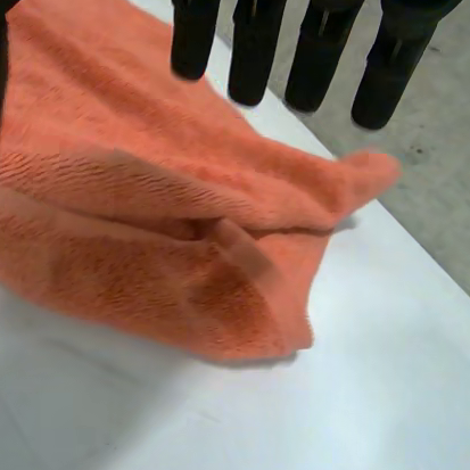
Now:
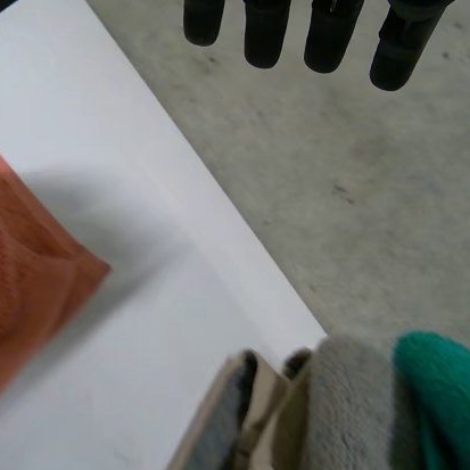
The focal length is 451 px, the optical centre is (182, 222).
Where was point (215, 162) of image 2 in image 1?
[432, 242]
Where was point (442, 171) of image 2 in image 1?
out of view
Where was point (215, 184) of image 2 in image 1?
[435, 264]
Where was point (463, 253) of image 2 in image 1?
out of view
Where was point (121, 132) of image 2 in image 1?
[357, 232]
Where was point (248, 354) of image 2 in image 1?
out of view
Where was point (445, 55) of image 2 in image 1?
out of view
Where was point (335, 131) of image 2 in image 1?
out of view
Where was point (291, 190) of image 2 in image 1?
out of view
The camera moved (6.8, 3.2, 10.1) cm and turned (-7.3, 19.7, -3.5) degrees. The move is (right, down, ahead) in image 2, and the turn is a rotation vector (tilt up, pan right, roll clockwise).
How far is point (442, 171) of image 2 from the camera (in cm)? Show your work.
In image 1: out of view, so can't triangulate
Estimated depth ≈ 46.1 cm
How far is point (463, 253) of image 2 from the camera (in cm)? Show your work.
In image 1: out of view, so can't triangulate
Estimated depth ≈ 47.7 cm
